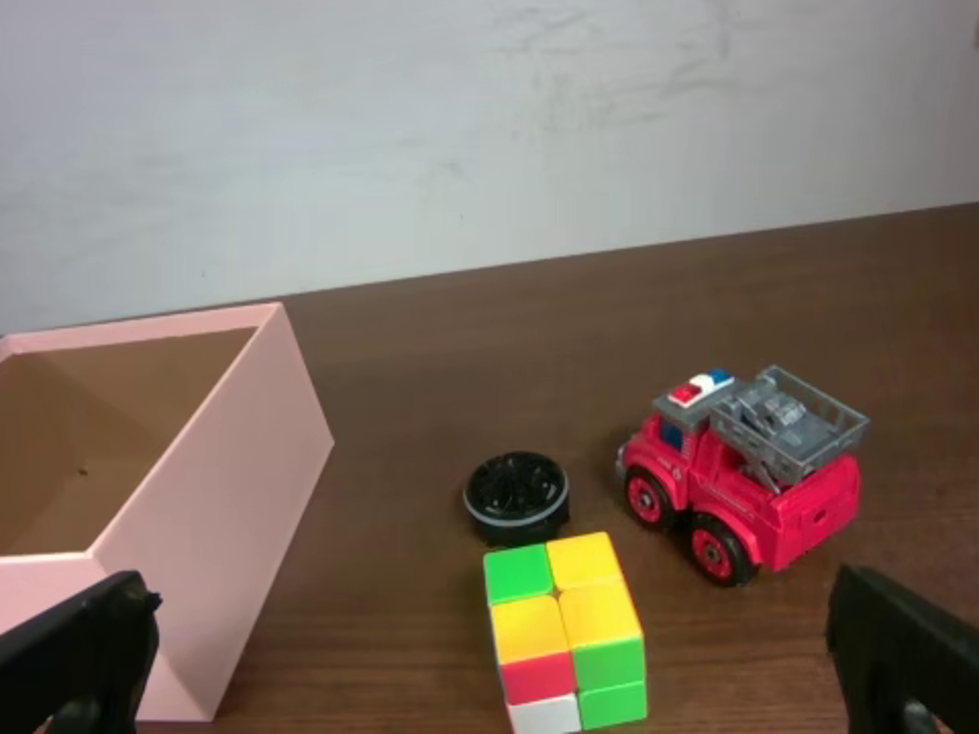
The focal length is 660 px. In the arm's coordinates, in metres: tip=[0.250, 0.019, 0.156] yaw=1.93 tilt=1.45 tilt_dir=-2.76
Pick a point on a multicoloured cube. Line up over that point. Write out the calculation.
Multicoloured cube: pixel (568, 631)
Going straight down, the gripper lands: below the image
Offset right in the image ~ 0.011 m
Offset up in the image ~ 0.083 m
Image right, in the arm's axes = (cos(yaw), sin(yaw)) = (cos(1.93), sin(1.93)) = (-0.352, 0.936)
Image up, in the arm's axes = (-sin(yaw), cos(yaw)) = (-0.936, -0.352)
Move = offset right * image right + offset up * image up = 0.011 * (-0.352, 0.936) + 0.083 * (-0.936, -0.352) = (-0.082, -0.019) m
Goal = tip + move = (0.250, 0.019) + (-0.082, -0.019) = (0.168, 0.000) m
Distance to move = sqrt((-0.082)**2 + (-0.019)**2) = 0.084 m
Lined up already (within 0.02 m)? 0.084 >= 0.02, so no
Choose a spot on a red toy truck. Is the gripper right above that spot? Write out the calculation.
Red toy truck: pixel (735, 459)
Going straight down, the gripper lands: below the image
Offset right in the image ~ 0.090 m
Offset up in the image ~ 0.153 m
Image right, in the arm's axes = (cos(yaw), sin(yaw)) = (cos(1.93), sin(1.93)) = (-0.352, 0.936)
Image up, in the arm's axes = (-sin(yaw), cos(yaw)) = (-0.936, -0.352)
Move = offset right * image right + offset up * image up = 0.090 * (-0.352, 0.936) + 0.153 * (-0.936, -0.352) = (-0.175, 0.030) m
Goal = tip + move = (0.250, 0.019) + (-0.175, 0.030) = (0.075, 0.049) m
Distance to move = sqrt((-0.175)**2 + 0.030**2) = 0.178 m
Lined up (within 0.02 m)? 0.178 >= 0.02, so no
